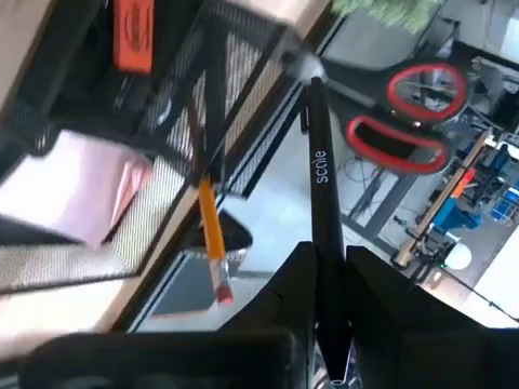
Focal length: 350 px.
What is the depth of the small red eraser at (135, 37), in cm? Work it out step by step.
Physical size ≈ 2.0 cm
Edges: (114, 37), (152, 37)
Apparent size = 152 - 114 = 38 px
Distance from the camera = focal length · physical size / apparent size = 350 · 2.0 / 38 = 18.4 cm
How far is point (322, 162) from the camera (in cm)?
13.2
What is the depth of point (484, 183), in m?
2.887
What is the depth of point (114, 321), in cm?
36.1
